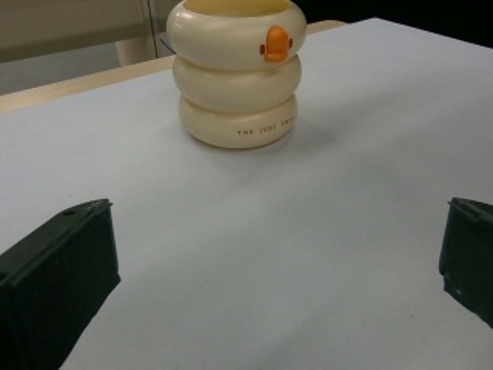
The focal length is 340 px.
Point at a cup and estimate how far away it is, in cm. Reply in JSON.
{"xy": [236, 42], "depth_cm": 21.6}
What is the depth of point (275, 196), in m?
0.236
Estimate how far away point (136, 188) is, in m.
0.240
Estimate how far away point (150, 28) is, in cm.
153.8
